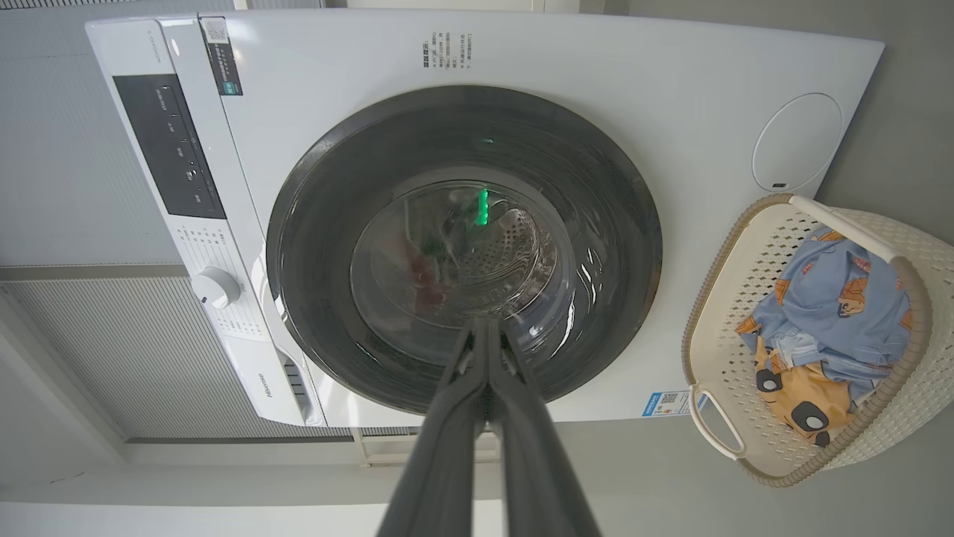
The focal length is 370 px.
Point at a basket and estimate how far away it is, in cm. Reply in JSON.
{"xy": [779, 457], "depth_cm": 39.5}
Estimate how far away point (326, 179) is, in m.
0.353
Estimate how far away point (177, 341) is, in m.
0.969
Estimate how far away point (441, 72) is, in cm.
33.7
